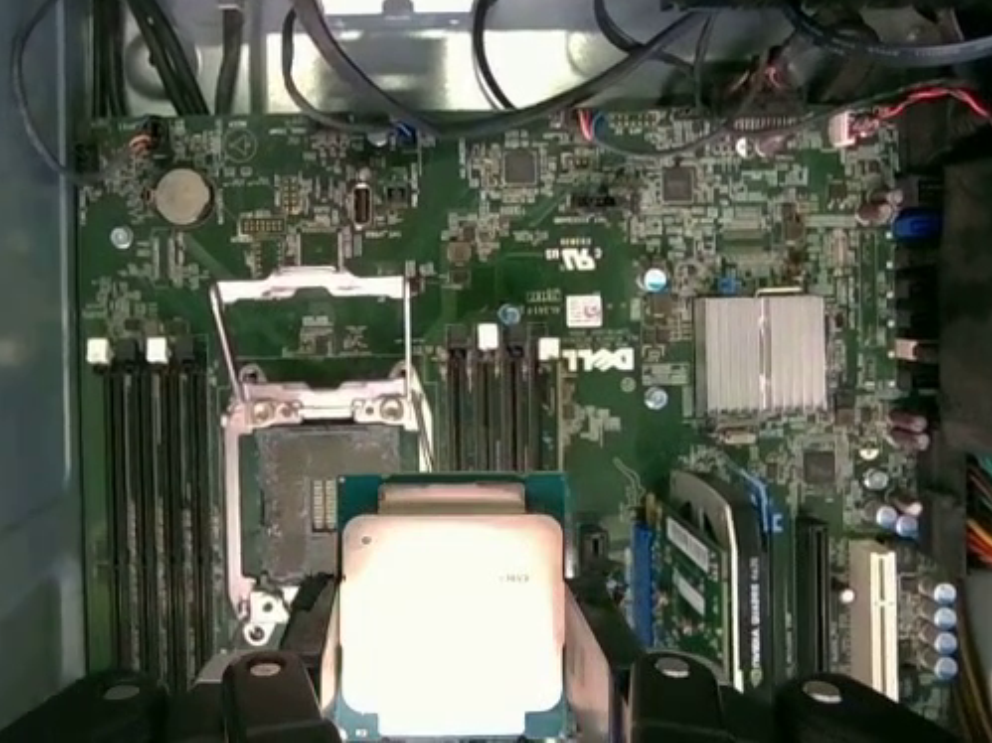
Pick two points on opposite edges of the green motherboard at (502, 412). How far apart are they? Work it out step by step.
Real span ~ 29.7 cm
Endpoints: (82, 403), (883, 421)
Span in the image = sqrt((883 - 82)**2 + (421 - 403)**2) = 801 px
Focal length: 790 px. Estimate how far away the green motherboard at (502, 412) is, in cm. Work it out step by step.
Depth = focal length * real span / span in the image = 790 * 29.7 / 801 = 29.3 cm
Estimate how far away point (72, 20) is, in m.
0.290
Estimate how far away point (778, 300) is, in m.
0.284
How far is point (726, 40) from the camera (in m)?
0.294
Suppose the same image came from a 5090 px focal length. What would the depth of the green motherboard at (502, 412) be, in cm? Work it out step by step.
Depth = focal length * real span / span in the image = 5090 * 29.7 / 801 = 188.7 cm
